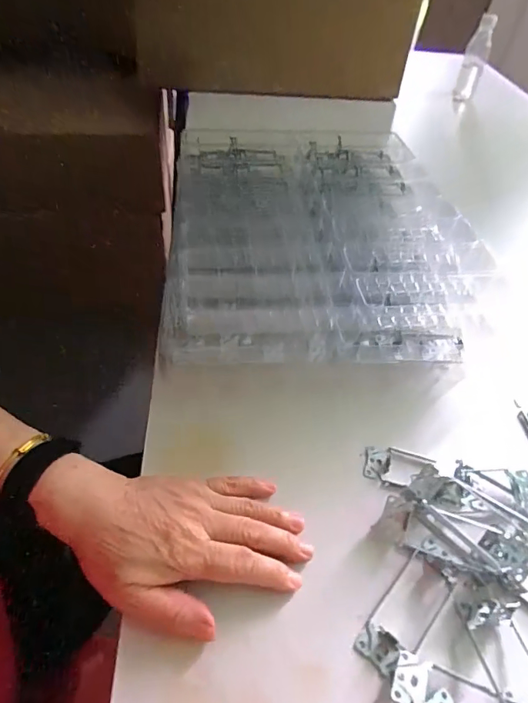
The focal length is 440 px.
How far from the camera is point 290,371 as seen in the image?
0.441m

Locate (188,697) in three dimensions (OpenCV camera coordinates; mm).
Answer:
(-48, 222, 285)

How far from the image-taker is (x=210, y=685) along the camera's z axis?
11.41 inches

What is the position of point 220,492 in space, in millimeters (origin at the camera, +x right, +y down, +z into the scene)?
(-36, 116, 365)

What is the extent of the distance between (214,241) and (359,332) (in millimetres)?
215

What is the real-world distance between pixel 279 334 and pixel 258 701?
0.284 meters

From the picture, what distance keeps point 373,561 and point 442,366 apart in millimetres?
226

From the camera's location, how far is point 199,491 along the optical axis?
35.6 cm

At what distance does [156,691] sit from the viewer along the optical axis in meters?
0.286

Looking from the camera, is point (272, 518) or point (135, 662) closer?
point (135, 662)

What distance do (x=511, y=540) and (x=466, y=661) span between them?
0.095 metres

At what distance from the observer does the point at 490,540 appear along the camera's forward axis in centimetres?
35.2

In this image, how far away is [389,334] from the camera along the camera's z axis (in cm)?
43.9

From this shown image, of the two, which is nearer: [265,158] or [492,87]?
[265,158]

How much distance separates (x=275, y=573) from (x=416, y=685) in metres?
0.112

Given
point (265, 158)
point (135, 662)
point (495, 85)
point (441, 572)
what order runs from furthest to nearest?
point (495, 85) → point (265, 158) → point (441, 572) → point (135, 662)

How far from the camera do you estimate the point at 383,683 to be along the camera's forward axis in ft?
0.979

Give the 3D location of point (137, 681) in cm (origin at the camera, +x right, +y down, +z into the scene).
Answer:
(-8.2, 21.4, 28.9)

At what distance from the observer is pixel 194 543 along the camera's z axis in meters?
0.318

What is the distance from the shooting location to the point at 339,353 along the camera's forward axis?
1.441ft

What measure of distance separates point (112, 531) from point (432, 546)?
0.821 feet

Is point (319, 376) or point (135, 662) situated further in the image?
point (319, 376)

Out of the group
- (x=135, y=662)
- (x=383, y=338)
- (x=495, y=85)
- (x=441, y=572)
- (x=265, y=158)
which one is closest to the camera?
(x=135, y=662)
